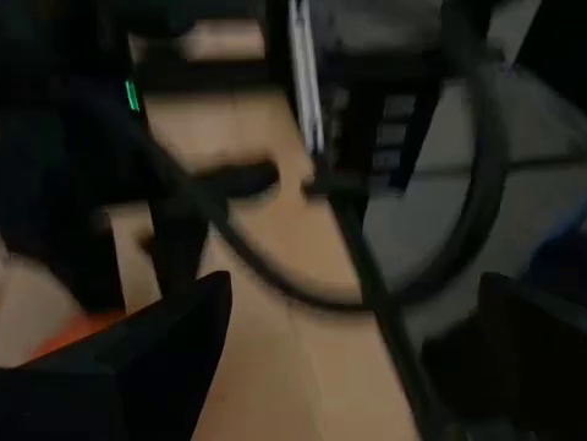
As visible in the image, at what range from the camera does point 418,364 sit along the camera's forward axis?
26.5 centimetres

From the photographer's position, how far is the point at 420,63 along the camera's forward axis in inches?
20.85

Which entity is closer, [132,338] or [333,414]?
[132,338]

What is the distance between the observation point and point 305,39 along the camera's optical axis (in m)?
0.440

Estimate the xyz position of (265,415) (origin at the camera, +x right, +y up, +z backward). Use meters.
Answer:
(-0.016, -0.118, -0.239)

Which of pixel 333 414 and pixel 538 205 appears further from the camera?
pixel 538 205

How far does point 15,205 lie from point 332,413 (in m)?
0.198

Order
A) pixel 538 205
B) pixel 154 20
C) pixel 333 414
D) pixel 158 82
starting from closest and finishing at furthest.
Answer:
1. pixel 154 20
2. pixel 333 414
3. pixel 158 82
4. pixel 538 205

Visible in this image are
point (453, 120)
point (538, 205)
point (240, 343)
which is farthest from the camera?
point (453, 120)

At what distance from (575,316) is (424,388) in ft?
0.664

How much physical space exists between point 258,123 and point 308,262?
0.660 ft

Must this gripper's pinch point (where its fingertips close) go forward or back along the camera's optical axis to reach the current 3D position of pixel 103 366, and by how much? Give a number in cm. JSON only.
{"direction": "back", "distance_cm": 4.8}

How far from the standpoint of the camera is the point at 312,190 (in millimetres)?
369

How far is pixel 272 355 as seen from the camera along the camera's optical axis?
26.6 centimetres

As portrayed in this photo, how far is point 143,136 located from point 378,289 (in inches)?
7.77

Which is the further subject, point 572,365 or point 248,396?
point 248,396

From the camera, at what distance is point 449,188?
1672mm

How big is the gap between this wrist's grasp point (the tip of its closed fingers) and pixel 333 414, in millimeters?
165

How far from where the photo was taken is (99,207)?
0.211 m

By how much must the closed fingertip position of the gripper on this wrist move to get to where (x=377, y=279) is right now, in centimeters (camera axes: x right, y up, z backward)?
(4.8, -2.7, -20.4)

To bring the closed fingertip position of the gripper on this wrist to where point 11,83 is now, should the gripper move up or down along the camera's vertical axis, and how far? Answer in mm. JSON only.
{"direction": "up", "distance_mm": 81}

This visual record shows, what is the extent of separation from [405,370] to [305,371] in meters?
0.068

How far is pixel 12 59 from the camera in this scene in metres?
0.185

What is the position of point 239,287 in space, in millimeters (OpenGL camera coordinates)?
(-40, -50, -302)

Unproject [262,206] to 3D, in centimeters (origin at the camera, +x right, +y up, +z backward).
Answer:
(-2.7, 1.3, -36.3)

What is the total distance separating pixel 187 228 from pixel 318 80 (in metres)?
0.347

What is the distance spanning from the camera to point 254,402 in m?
0.244
